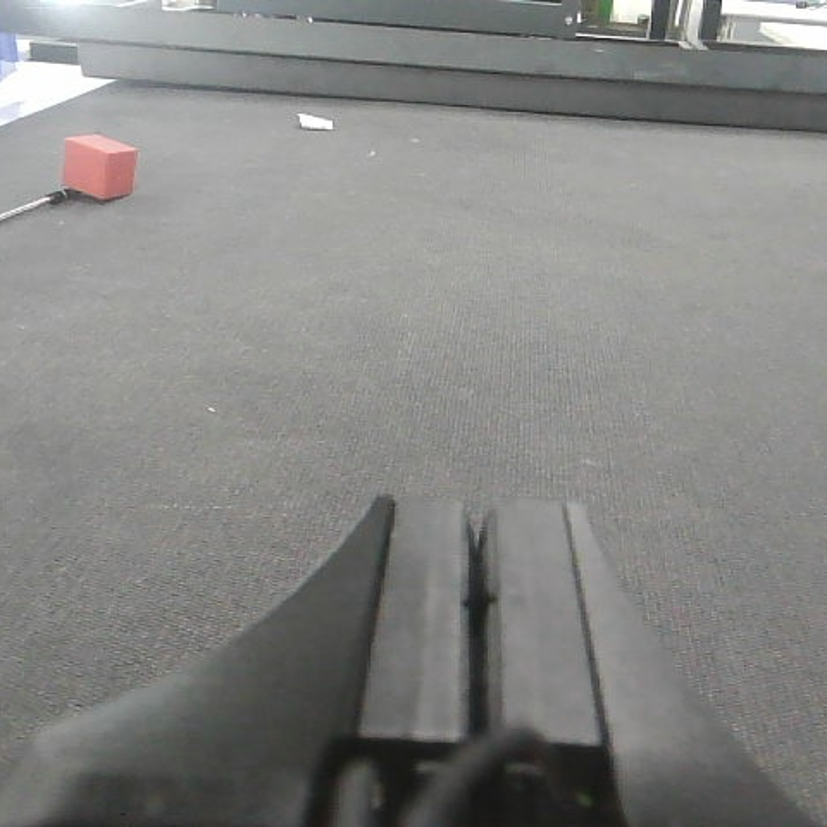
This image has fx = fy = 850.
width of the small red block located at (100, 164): 4.8 centimeters
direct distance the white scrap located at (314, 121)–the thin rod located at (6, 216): 38.5 centimeters
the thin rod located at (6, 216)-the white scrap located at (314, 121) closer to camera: the thin rod
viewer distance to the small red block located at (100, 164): 58.2 centimeters
